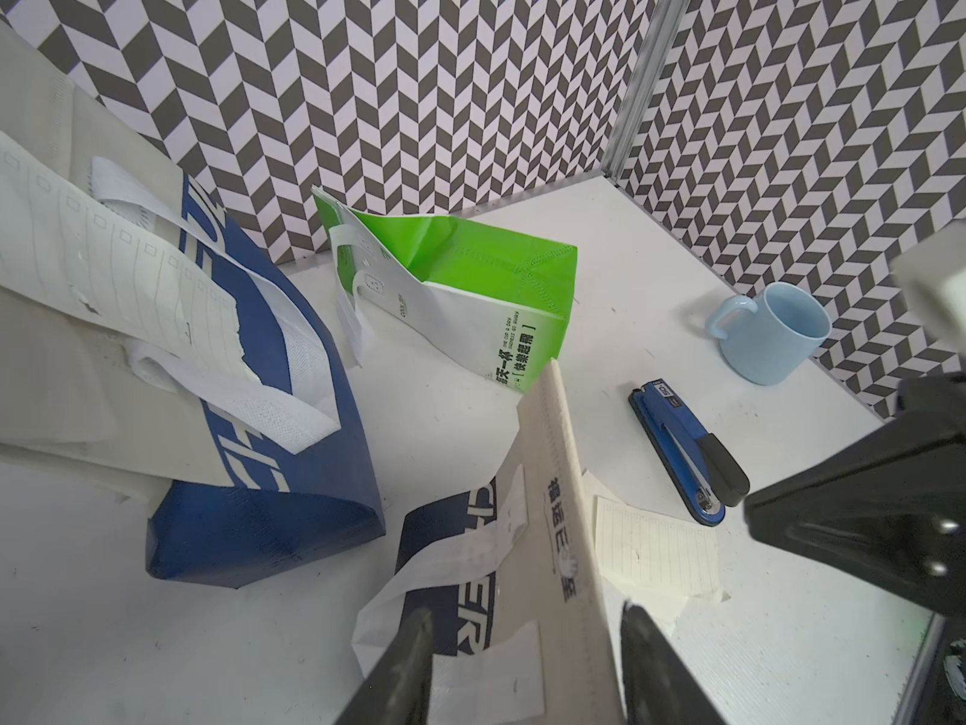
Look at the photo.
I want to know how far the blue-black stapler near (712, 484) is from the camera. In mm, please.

396 millimetres

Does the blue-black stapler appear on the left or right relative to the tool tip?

right

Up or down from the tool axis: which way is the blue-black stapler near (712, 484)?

down

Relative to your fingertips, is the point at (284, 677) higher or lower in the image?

lower

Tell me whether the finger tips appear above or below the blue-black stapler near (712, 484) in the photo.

below

